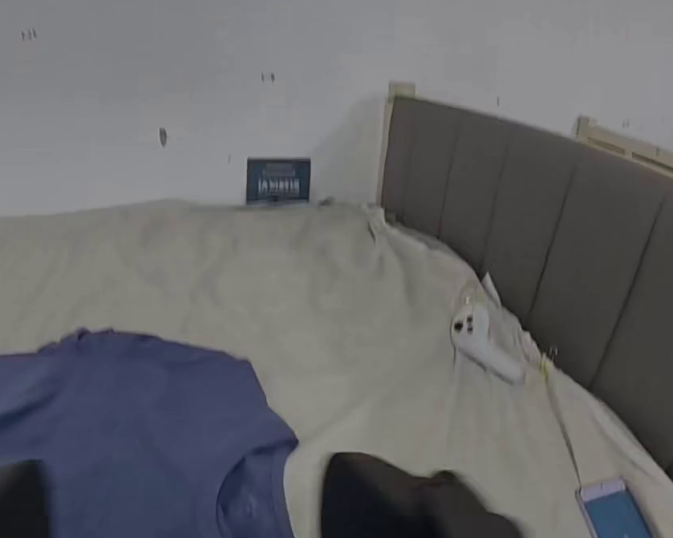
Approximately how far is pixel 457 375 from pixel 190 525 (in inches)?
15.24

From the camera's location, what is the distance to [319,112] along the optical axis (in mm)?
1201

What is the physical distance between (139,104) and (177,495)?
3.182 feet

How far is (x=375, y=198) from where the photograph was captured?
127.8 centimetres

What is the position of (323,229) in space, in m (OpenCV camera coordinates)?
(-0.027, -0.086, 1.014)

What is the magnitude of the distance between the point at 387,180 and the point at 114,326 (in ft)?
2.65

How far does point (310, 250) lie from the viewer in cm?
90.4

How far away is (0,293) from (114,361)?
1.021 ft

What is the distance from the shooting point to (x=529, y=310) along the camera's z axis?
69.8cm

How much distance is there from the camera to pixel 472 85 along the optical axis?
1325mm

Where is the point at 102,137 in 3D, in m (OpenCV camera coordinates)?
(-0.580, -0.342, 1.016)

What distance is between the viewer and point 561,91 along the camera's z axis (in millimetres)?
1449

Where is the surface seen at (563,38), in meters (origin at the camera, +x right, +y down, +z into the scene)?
(0.838, -0.752, 1.368)

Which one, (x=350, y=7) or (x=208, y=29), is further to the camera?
(x=350, y=7)

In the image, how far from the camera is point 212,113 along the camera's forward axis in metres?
1.10

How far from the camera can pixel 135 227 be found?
941 millimetres

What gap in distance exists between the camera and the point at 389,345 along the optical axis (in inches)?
25.04

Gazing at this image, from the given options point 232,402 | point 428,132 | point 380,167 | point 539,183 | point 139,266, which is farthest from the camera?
point 380,167

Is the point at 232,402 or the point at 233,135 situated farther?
the point at 233,135

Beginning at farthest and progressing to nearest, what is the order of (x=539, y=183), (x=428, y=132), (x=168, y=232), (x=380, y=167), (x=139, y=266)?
(x=380, y=167)
(x=428, y=132)
(x=168, y=232)
(x=139, y=266)
(x=539, y=183)

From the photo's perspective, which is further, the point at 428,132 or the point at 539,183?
the point at 428,132

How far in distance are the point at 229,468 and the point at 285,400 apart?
12.4 centimetres

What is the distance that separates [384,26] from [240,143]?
20.62 inches
